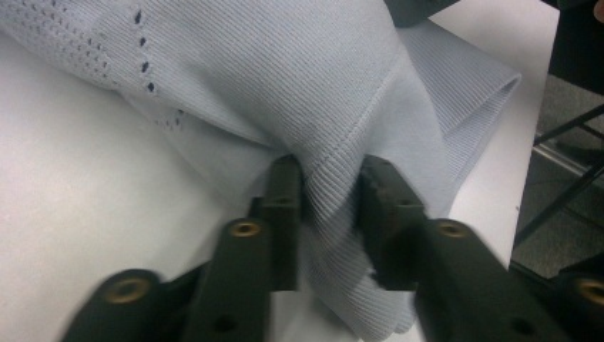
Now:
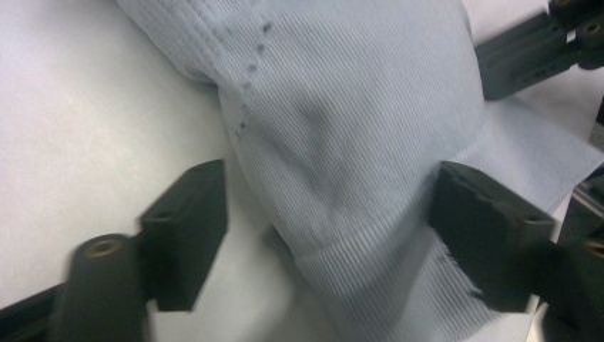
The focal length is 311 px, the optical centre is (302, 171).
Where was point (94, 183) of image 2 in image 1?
out of view
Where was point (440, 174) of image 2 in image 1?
moved
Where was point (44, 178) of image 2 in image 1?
out of view
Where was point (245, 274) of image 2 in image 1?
out of view
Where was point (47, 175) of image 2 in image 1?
out of view
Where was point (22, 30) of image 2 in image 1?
out of view
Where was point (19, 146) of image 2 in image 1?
out of view
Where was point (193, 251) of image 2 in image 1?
on the gripper
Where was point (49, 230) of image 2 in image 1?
out of view
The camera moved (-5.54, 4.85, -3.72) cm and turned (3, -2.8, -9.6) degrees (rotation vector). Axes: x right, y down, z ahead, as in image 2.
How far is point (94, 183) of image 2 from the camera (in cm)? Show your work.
Same point in image 1: out of view, so can't triangulate
Depth by eye ≈ 12.7 cm
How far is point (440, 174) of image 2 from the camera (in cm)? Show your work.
Same point in image 1: it moved, so can't triangulate
Depth by eye ≈ 9.5 cm
